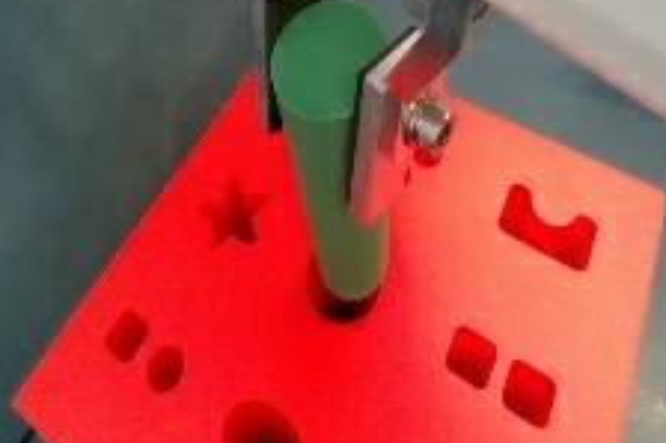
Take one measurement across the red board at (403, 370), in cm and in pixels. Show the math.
Physical size ≈ 24.4 cm
Opposite edges: (81, 309), (624, 412)
Apparent size = √((624 − 81)² + (412 − 309)²) = 553 px
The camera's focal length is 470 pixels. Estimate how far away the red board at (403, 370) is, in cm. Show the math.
Depth = focal length × physical size / apparent size = 470 × 24.4 / 553 = 20.7 cm
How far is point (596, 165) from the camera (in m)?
0.239
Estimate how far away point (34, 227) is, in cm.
25.7
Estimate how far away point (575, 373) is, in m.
0.194
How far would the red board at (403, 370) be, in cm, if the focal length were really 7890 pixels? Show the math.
Depth = focal length × physical size / apparent size = 7890 × 24.4 / 553 = 348.1 cm
